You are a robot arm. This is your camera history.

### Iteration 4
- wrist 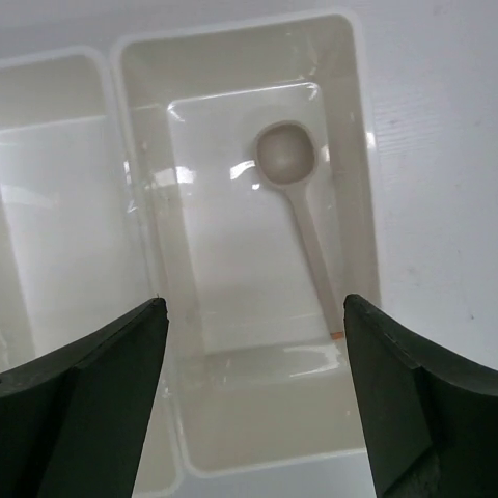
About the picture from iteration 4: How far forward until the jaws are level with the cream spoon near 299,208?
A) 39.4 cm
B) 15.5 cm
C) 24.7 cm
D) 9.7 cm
B

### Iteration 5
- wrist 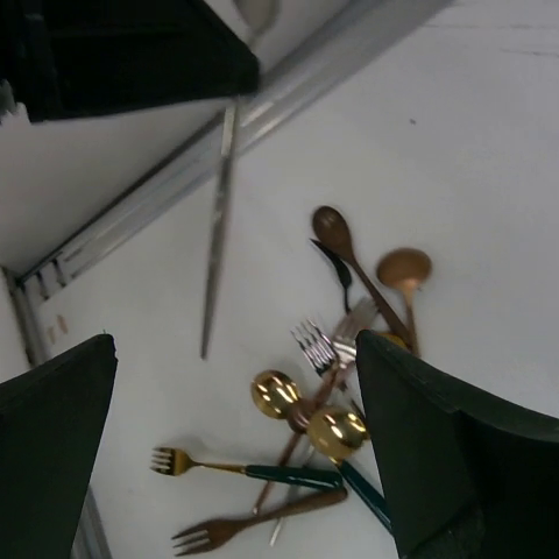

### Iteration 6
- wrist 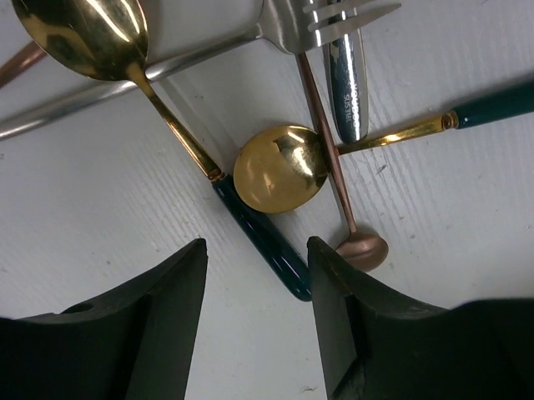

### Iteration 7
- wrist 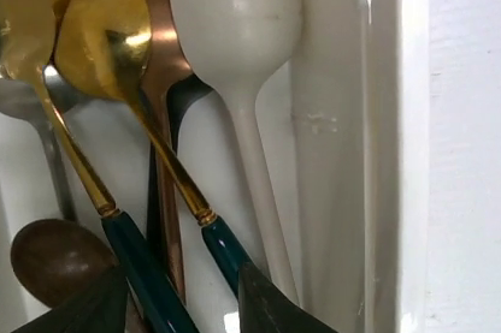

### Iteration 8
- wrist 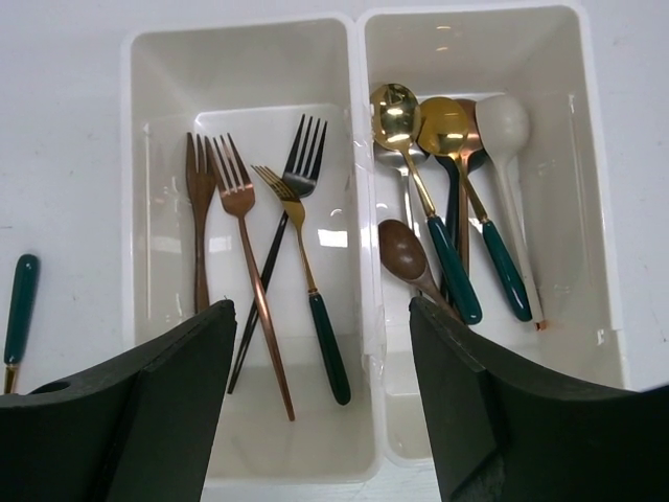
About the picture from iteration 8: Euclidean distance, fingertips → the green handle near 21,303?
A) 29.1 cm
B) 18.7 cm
A
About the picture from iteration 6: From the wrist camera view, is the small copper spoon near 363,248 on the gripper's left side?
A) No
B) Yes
A
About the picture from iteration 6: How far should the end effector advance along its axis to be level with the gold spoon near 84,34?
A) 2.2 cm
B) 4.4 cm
B
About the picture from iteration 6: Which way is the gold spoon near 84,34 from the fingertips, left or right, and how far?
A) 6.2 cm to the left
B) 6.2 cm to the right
A
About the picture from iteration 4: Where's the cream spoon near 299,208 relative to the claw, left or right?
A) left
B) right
B
